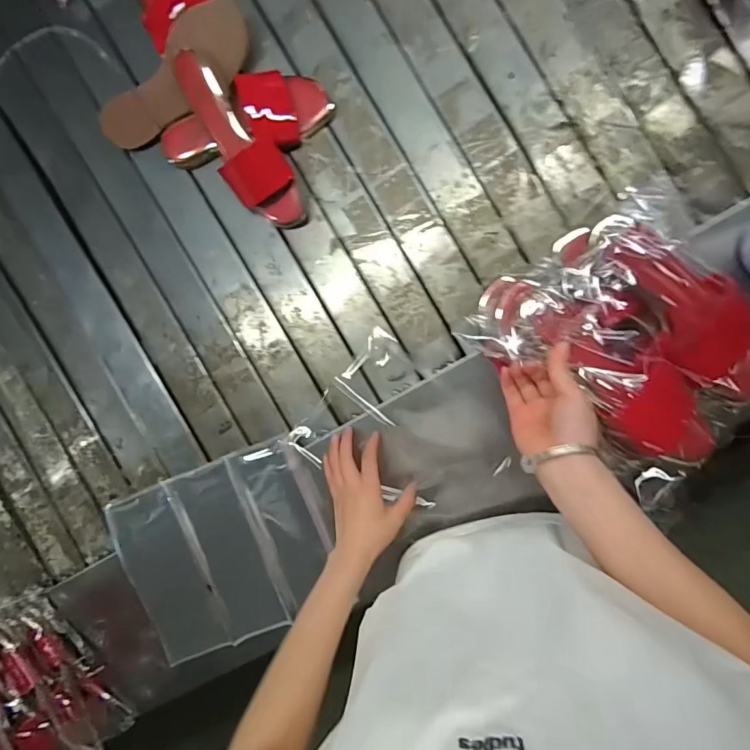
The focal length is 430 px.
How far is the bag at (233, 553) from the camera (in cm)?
60.6
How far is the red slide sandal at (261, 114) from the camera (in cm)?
56.2
